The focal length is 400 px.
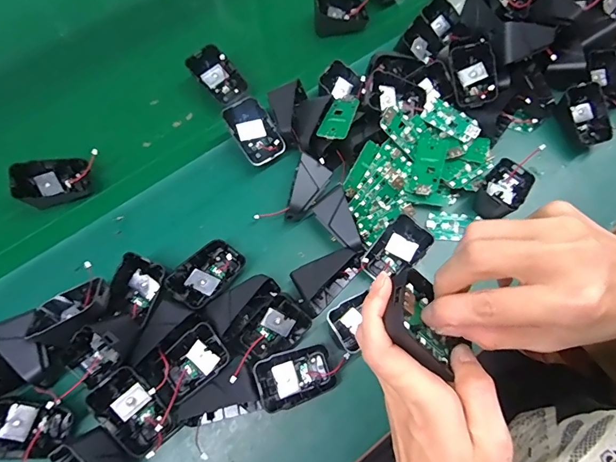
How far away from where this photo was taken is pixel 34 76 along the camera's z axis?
0.557m

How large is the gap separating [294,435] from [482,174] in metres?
0.327

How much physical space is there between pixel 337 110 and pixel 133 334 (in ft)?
0.981

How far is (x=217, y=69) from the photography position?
0.490 metres

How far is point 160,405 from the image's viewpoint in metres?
0.360

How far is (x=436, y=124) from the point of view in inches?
16.98

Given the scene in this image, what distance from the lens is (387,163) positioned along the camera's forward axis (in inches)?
16.55

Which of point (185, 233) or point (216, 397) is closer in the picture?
point (216, 397)

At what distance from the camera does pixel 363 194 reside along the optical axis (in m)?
0.415

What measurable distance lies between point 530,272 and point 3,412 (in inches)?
16.53

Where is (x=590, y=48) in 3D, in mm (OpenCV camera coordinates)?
(330, -213, 443)

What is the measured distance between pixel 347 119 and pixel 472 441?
32.3cm

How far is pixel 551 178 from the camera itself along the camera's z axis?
439mm

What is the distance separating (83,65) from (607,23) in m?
0.672

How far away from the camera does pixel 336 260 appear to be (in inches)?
14.90

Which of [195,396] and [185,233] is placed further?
[185,233]

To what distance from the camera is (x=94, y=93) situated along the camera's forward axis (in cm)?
58.9

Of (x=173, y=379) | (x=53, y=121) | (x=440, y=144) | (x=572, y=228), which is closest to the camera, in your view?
(x=572, y=228)

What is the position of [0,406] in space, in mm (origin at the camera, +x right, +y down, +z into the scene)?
(-253, 145, 350)

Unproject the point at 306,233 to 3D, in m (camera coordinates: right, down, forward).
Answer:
(0.000, 0.003, 0.421)

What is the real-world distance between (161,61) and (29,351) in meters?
0.457

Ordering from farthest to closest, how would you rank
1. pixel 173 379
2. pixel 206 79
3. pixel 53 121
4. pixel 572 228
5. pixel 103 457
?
pixel 53 121
pixel 206 79
pixel 173 379
pixel 103 457
pixel 572 228
